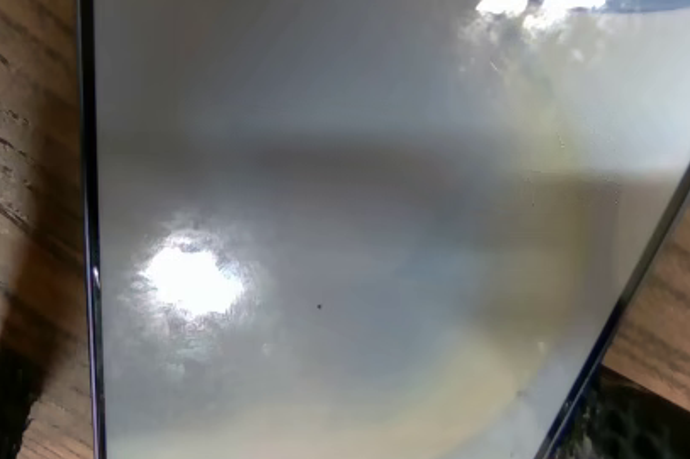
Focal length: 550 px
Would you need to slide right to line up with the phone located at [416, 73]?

yes

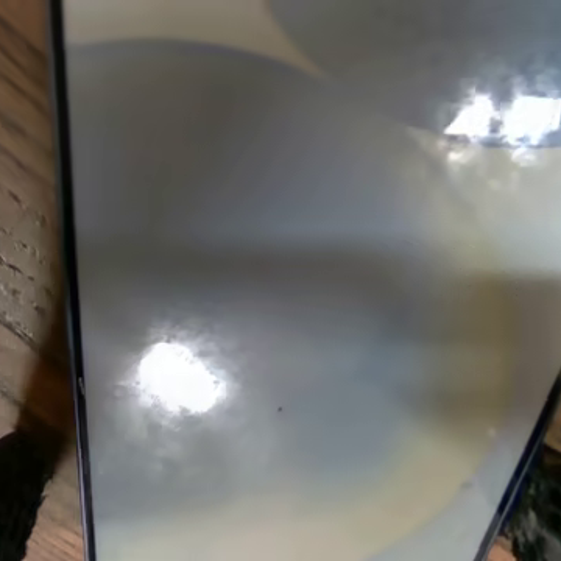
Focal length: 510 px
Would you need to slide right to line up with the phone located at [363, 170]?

yes

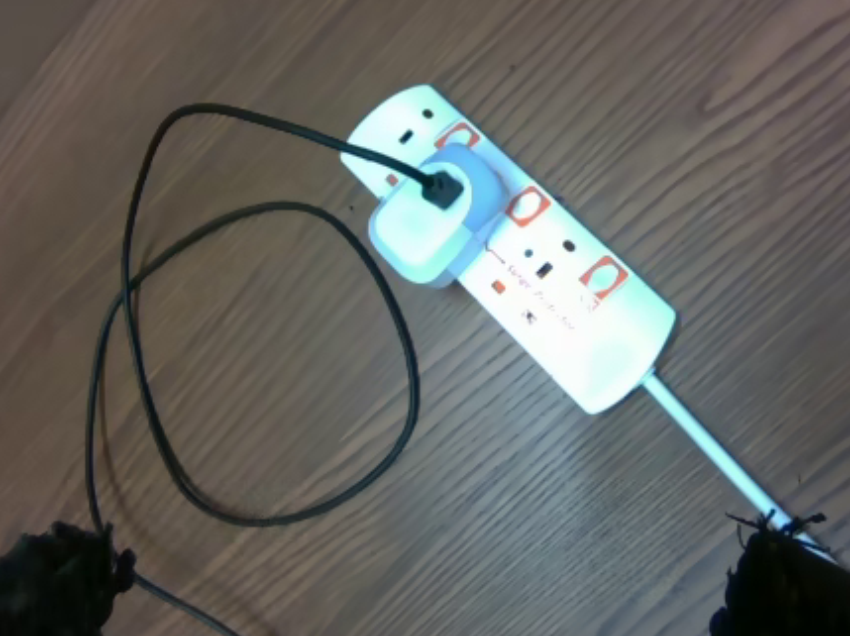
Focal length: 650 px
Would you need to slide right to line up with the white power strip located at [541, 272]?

yes

